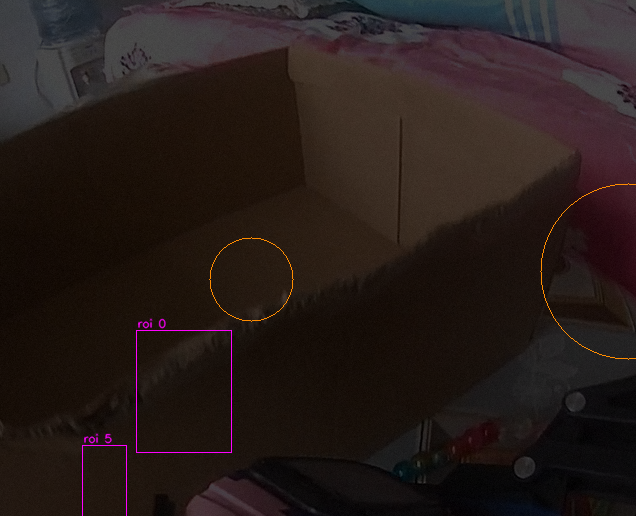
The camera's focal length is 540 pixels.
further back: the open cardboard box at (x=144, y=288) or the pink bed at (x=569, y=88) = pink bed
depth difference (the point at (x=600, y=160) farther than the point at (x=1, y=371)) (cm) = 13.4
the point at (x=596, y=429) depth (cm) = 15.0
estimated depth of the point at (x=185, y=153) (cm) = 33.8
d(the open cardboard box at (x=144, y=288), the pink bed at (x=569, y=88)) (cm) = 50.0
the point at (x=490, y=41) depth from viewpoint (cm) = 67.3
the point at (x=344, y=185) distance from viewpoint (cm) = 35.1
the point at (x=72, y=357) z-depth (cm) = 26.6
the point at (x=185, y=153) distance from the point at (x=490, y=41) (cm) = 52.8
